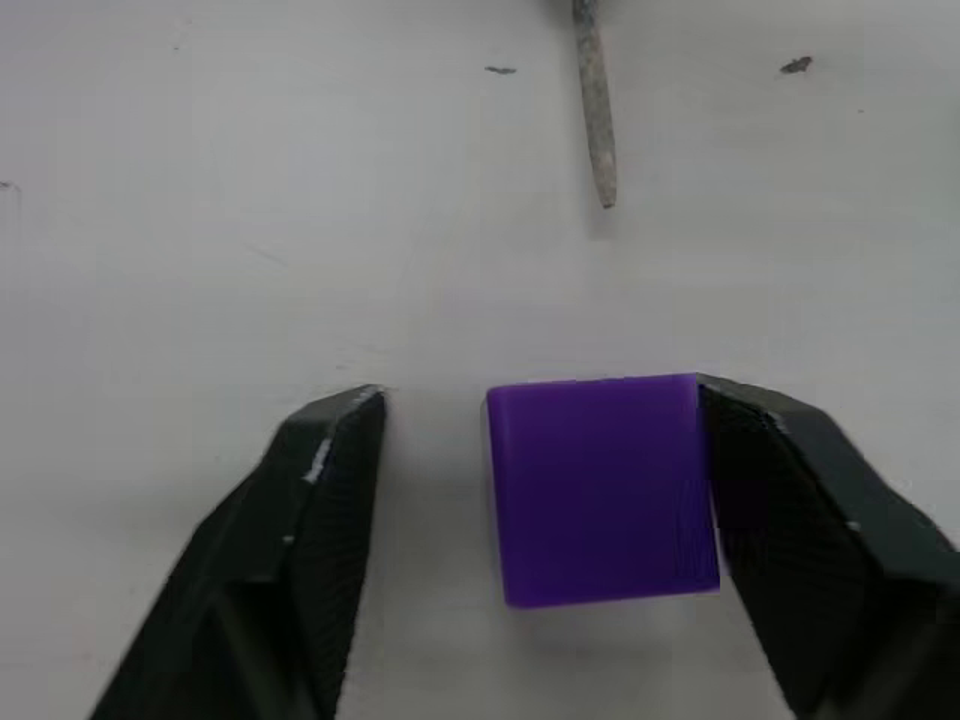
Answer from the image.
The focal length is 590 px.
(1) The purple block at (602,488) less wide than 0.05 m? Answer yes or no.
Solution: yes
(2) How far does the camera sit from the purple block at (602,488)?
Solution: Roughly 8.3 cm from the viewpoint.
